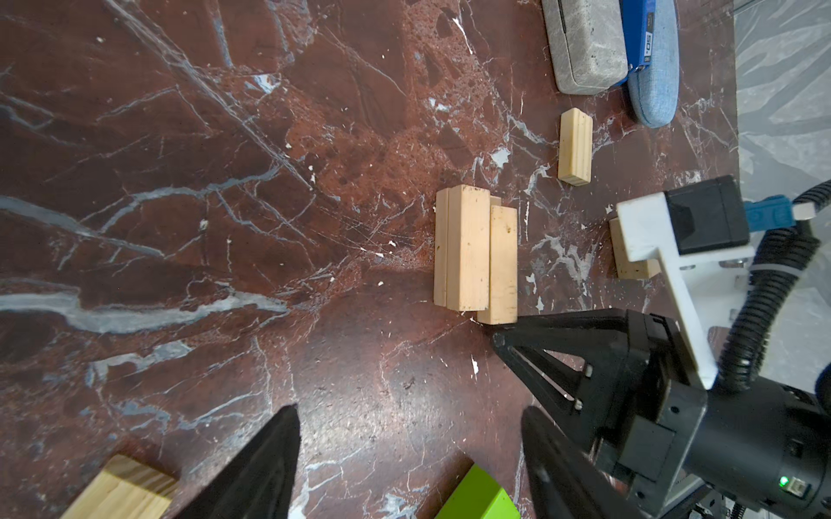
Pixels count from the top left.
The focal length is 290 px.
Which way, and how far, should the hand shift sideways to be centered on the lime-green block near column 476, row 498?
Right: 4.4 cm
Forward distance along the gripper's axis, fingertips to the lime-green block near column 476, row 498?
4.5 cm
in my own camera frame should I move up or down so I'm pointing straight at the lime-green block near column 476, row 498
Down
